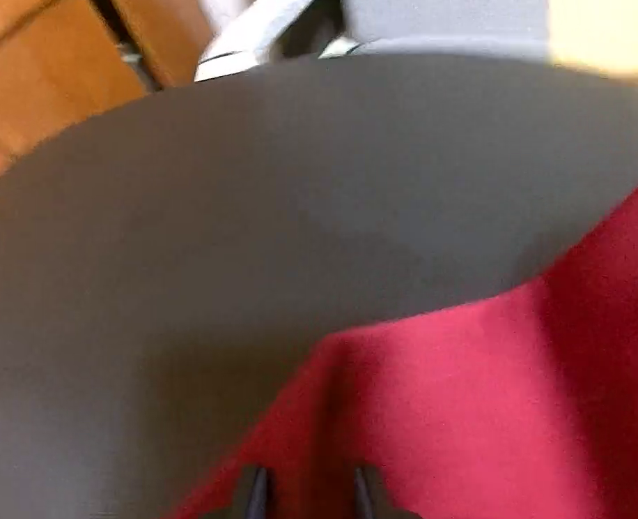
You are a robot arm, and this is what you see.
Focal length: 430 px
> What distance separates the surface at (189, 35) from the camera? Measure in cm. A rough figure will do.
Its depth is about 117 cm.
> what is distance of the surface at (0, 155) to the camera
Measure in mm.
Around 691 mm.
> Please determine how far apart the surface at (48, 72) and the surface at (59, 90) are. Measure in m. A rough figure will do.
0.06 m
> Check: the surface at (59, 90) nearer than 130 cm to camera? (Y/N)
Y
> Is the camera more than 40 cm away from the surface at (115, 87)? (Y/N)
Y
